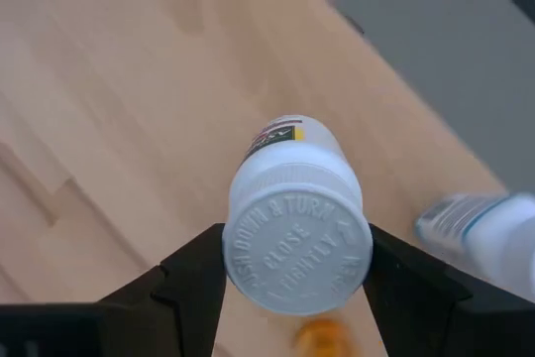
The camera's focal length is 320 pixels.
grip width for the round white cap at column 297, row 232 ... 4.0 centimetres.
